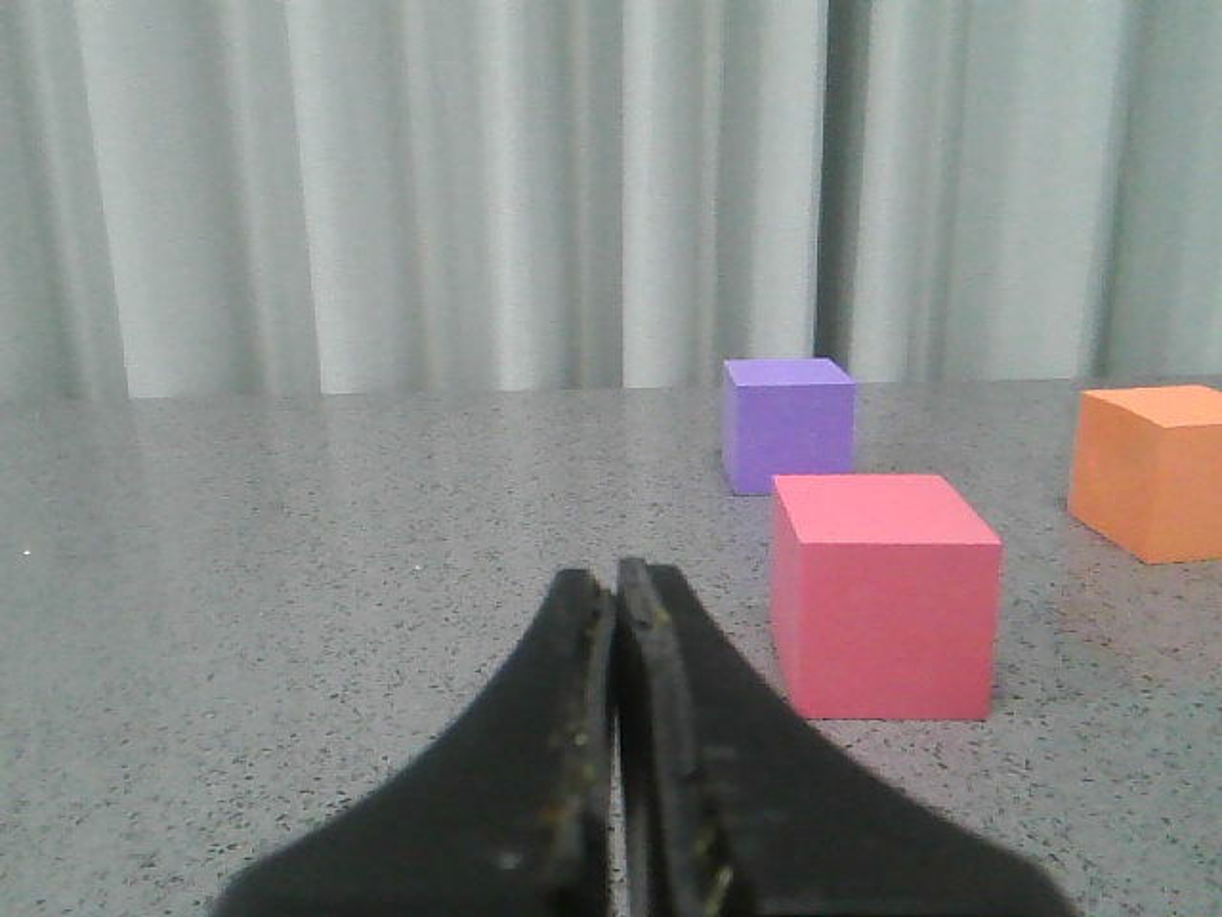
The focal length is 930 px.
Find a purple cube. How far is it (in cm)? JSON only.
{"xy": [787, 409], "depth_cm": 47.7}
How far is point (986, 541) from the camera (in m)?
0.280
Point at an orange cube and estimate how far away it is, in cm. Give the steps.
Pixel: (1148, 453)
Opposite edges: (1145, 388), (1145, 560)
Size in the image = 560 - 388 = 172 px
Physical size ≈ 8.0 cm
Depth = focal length × physical size / size in the image = 930 × 8.0 / 172 = 43.3 cm
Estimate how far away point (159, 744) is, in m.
0.293
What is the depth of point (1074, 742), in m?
0.284
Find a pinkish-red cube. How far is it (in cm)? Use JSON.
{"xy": [884, 558], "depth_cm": 28.2}
